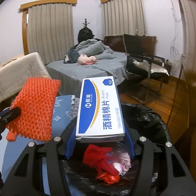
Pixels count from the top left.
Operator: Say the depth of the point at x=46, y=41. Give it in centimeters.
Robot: 194.2cm
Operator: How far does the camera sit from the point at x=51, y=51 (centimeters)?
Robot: 219.7cm
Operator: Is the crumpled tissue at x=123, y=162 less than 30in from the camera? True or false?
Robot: true
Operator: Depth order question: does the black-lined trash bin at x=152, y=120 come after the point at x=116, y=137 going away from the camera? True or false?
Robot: true
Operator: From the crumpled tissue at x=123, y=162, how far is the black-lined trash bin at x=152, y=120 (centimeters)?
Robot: 19.1cm
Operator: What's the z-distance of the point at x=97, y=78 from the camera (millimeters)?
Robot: 151mm
